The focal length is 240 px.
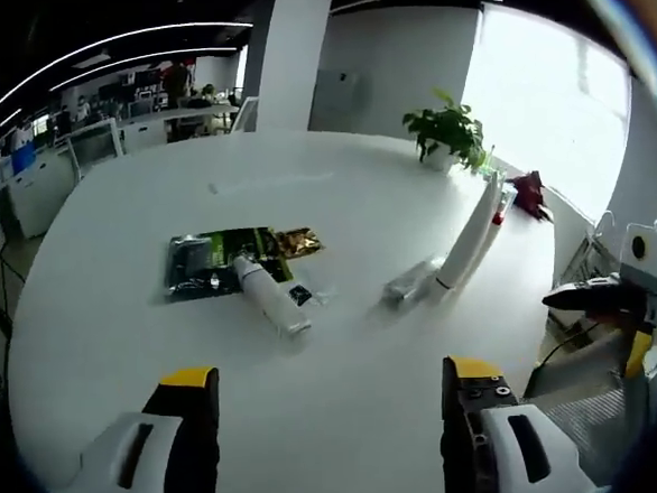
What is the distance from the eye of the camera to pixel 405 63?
2.077 m

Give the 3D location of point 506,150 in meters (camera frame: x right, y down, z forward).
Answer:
(1.705, -0.937, 1.668)

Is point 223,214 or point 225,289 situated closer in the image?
point 225,289

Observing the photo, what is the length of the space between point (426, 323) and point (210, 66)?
19.138 feet

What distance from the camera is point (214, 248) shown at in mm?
296

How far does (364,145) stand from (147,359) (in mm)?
1094

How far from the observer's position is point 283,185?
0.495 metres

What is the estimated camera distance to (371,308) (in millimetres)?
262

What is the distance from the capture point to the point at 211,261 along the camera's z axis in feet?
0.905

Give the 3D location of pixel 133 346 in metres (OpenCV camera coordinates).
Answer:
(-0.196, 0.099, 0.162)

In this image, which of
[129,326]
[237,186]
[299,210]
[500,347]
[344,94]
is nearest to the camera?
[129,326]

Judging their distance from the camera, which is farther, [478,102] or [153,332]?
[478,102]

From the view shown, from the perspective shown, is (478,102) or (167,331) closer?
(167,331)

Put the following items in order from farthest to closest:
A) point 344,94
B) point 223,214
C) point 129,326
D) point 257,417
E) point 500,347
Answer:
point 344,94, point 223,214, point 500,347, point 129,326, point 257,417

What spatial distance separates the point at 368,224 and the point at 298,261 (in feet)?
0.535

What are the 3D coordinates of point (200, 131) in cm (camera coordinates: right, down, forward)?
(-209.9, -191.0, 316.2)

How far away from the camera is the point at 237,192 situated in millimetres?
444

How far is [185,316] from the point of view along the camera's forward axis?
20.9cm

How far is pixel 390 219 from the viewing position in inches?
17.58

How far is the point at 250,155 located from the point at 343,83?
2920 mm

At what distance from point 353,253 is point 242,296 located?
167 mm

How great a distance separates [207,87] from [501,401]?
5410 mm

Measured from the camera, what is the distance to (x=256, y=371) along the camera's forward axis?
18.1 cm
